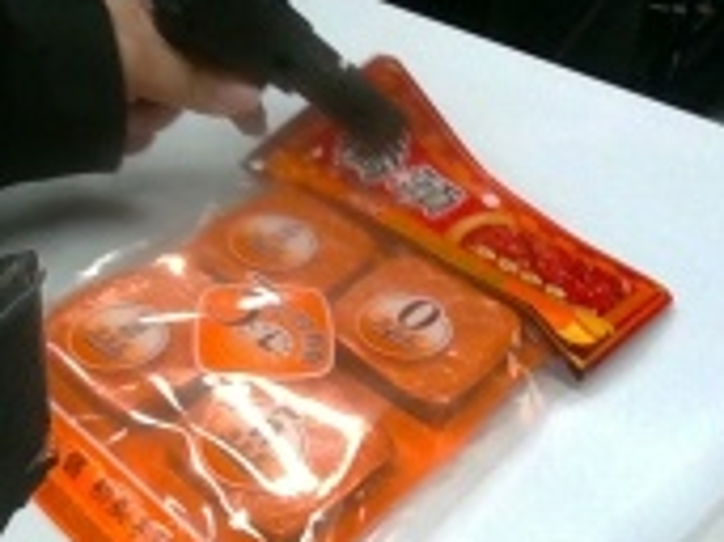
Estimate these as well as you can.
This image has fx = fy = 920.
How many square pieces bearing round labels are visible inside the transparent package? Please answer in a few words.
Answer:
Four square pieces.
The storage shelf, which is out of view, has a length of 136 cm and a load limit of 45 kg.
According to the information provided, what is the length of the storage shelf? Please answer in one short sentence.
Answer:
The storage shelf is 136 cm long.
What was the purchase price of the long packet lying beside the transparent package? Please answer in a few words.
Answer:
Cannot be determined from the photo.
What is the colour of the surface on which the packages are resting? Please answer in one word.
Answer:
White
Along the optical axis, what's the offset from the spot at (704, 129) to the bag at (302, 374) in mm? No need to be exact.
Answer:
-255
